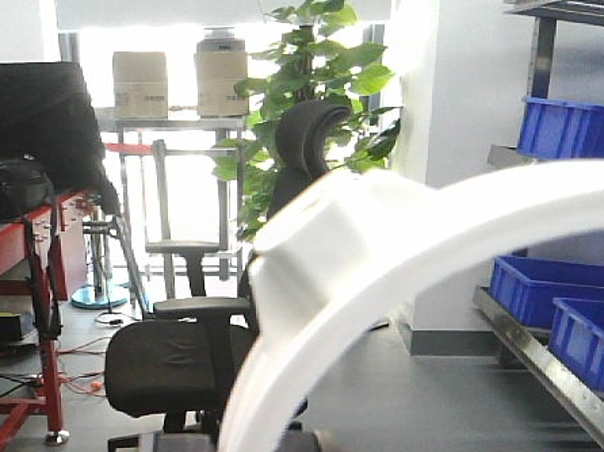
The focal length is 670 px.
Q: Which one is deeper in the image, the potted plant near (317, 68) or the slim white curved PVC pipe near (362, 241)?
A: The farther one is the potted plant.
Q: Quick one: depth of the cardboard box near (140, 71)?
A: 293.3cm from the camera.
